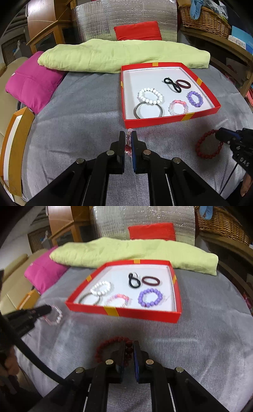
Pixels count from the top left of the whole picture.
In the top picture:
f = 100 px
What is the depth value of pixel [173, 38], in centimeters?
71.3 centimeters
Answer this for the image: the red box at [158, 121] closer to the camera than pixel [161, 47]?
yes
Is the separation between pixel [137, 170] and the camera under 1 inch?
no
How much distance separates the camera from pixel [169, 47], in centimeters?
39.0 centimeters
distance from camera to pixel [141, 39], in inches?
26.3 inches
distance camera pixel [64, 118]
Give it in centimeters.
24.0 centimeters
